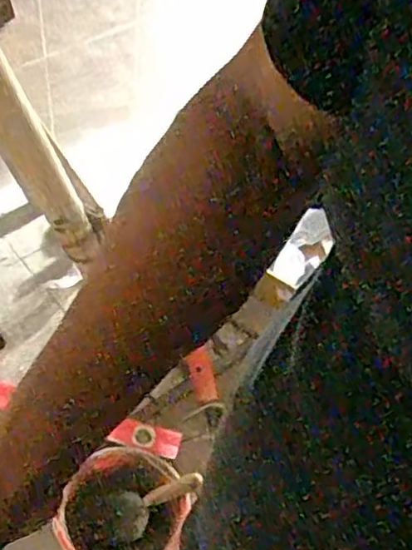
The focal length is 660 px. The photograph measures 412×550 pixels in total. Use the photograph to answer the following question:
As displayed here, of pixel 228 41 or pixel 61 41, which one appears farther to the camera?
pixel 228 41

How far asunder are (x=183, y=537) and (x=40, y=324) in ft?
3.644

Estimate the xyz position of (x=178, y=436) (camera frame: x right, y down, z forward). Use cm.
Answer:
(-1.8, 10.1, 40.7)

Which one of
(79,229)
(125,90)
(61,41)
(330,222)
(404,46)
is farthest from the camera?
(125,90)

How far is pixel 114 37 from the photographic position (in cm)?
163.2

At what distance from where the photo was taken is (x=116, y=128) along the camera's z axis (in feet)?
5.893

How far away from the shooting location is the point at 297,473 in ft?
1.300

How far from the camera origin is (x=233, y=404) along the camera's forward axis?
409mm

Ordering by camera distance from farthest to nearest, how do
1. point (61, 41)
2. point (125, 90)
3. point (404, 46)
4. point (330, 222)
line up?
point (125, 90)
point (61, 41)
point (330, 222)
point (404, 46)

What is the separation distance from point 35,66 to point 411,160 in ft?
4.390

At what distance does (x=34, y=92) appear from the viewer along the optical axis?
1.577m

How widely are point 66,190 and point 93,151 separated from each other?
0.654 m

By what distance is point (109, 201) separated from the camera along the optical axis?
1851mm

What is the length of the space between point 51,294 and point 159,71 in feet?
2.219

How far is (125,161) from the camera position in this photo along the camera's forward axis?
1.858 m

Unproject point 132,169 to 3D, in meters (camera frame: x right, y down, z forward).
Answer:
(-0.211, -0.289, 1.879)

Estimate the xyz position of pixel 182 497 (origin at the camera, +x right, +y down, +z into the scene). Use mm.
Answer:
(-15, 137, 397)

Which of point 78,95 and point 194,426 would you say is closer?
point 194,426

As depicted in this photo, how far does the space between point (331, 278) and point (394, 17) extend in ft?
0.443

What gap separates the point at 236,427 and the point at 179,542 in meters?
0.078

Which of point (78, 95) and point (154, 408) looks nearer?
point (154, 408)

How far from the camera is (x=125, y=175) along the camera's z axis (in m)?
1.873

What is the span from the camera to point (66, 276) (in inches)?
58.75
